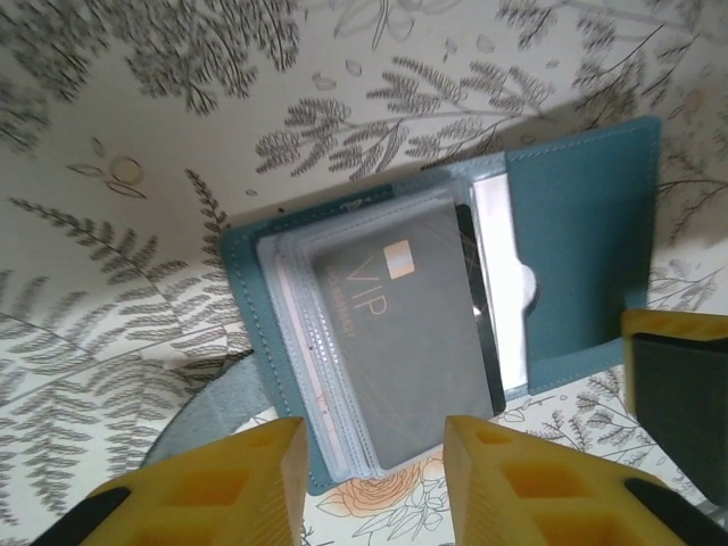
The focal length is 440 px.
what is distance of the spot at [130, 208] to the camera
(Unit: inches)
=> 4.8 in
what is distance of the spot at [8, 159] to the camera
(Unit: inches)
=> 4.4 in
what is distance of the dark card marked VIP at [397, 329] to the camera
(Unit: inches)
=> 6.0 in
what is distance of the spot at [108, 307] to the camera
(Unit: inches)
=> 5.0 in
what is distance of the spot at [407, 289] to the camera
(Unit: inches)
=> 5.8 in
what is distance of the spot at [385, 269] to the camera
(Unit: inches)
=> 5.6 in
